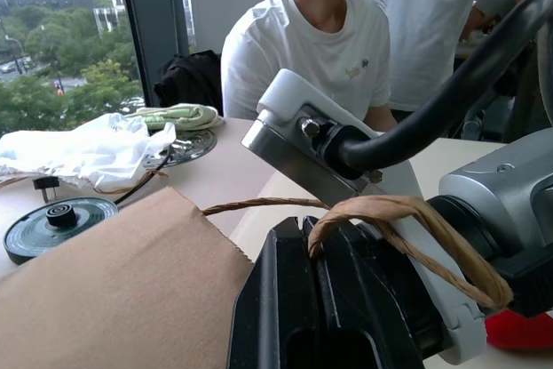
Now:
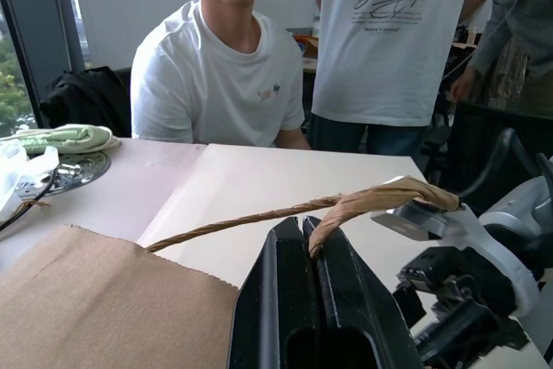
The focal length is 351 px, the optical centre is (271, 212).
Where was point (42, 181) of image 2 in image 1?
[160, 154]
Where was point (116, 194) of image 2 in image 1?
[221, 169]
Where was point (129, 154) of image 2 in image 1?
[232, 132]
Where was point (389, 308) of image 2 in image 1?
on the gripper
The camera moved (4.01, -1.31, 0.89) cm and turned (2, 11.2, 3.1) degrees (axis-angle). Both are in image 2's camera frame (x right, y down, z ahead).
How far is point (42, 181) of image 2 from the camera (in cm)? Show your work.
Same point in image 1: (160, 154)
Lens distortion: small
With the camera's turn undone = (160, 154) rotated by (-2, -11.2, -3.1) degrees = (76, 171)
Shift in x = 76 - 42 = 34 px
Pixels from centre = 76 - 271 = -195 px
Depth = (focal length * move right - pixels from centre * move ahead) / shift = (351 * 4.01 - (-195) * 0.89) / 34 = (1407.51 - (-173.55)) / 34 = 1581.06 / 34 = 46.5 cm
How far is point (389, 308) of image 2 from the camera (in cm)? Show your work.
Same point in image 1: it moves with the camera, so can't triangulate
Estimated depth ~ 6.5 cm
